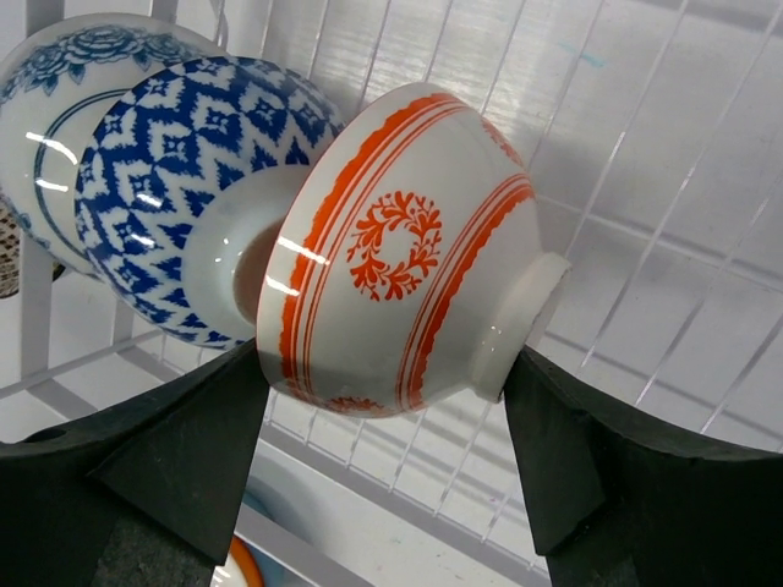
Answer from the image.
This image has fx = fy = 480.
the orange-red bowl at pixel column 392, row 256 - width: 3 inches
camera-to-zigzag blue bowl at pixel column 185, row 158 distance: 6 inches
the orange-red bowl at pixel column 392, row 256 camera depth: 5 inches
